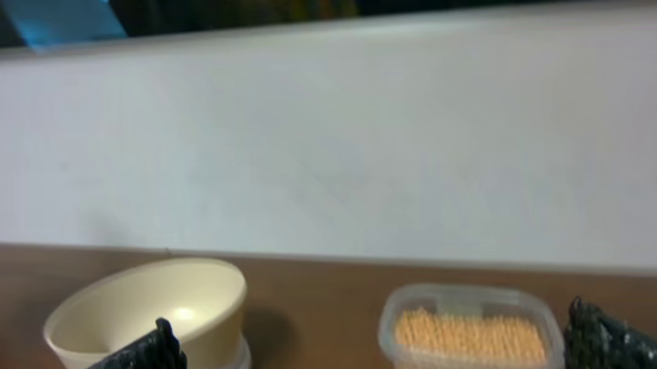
Question: How far must I translate sideways so my jaws align with the bowl located at <186, 290>?
Answer: 20.0 centimetres left

Question: Would the hand remain short of the bowl located at <186, 290> following a 70 centimetres forward move along its axis? (yes/no)
Answer: No

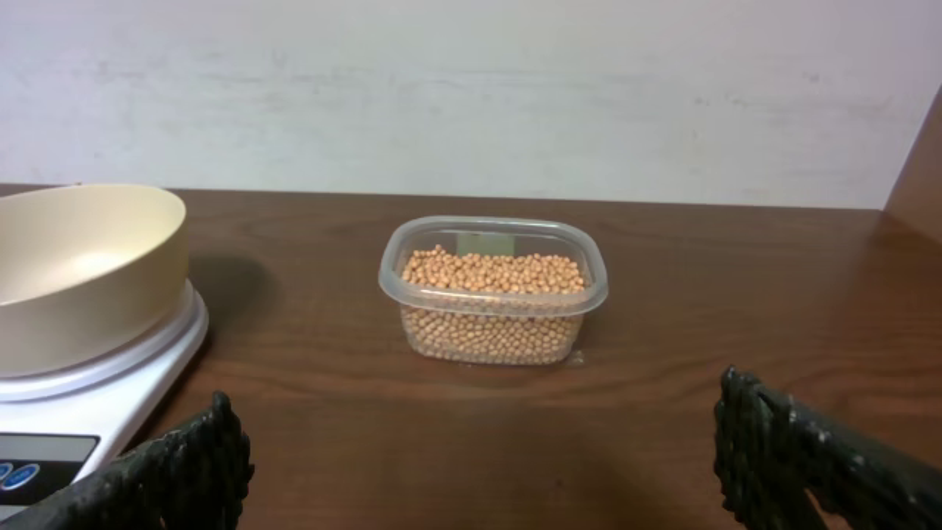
Question: How far must I translate sideways so my jaws align with the scale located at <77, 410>?
Answer: 23.2 centimetres left

Question: Would the hand remain short of the scale following a 30 centimetres forward move along its axis? (yes/no)
Answer: No

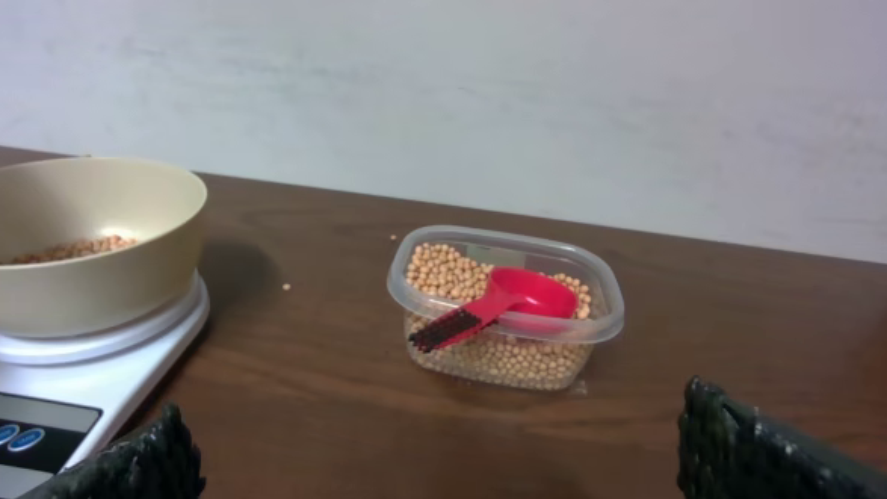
Question: How far must I translate sideways so my jaws align with the bowl located at <29, 206>?
Answer: 29.0 centimetres left

Question: Would the hand remain short of the bowl located at <29, 206> following a 53 centimetres forward move along its axis? (yes/no)
Answer: No

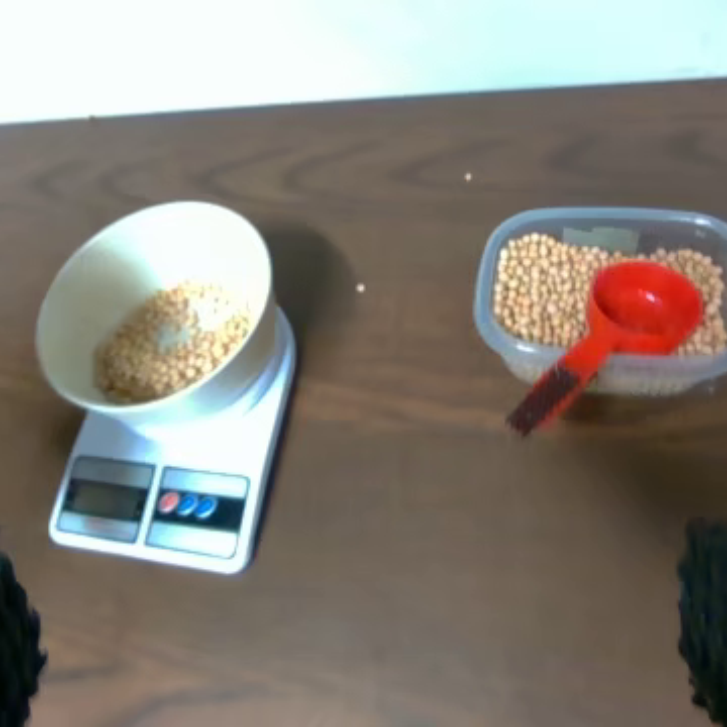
Question: How far must I translate sideways so my jaws align with the red plastic scoop?
Answer: 19.2 centimetres right

Question: Would the hand remain short of the white bowl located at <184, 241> following a 20 centimetres forward move along its axis? (yes/no)
Answer: Yes

